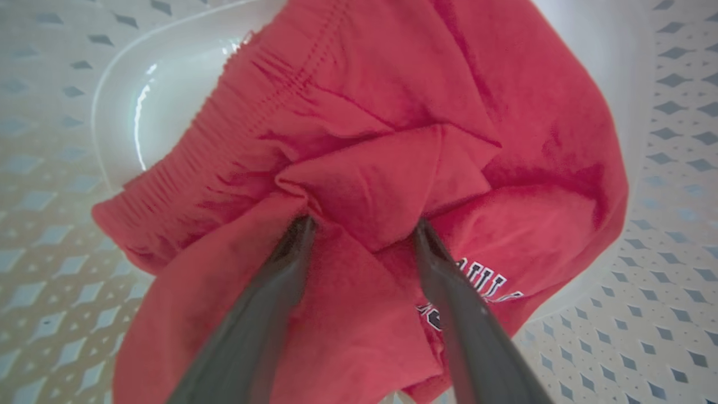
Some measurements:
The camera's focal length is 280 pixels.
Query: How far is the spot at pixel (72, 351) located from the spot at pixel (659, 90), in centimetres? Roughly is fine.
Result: approximately 27 cm
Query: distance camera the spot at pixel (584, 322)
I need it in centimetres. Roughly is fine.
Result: approximately 14 cm
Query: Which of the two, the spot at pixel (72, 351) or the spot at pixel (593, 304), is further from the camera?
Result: the spot at pixel (593, 304)
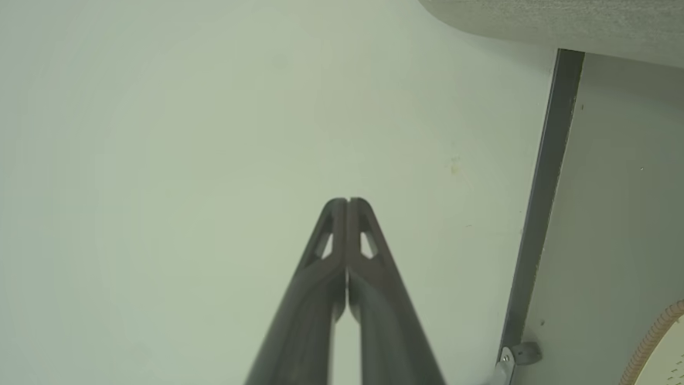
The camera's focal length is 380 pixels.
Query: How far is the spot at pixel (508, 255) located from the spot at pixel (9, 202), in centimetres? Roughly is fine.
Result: approximately 88 cm
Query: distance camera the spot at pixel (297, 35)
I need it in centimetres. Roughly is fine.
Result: approximately 54 cm
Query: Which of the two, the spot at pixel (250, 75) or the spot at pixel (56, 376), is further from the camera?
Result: the spot at pixel (56, 376)
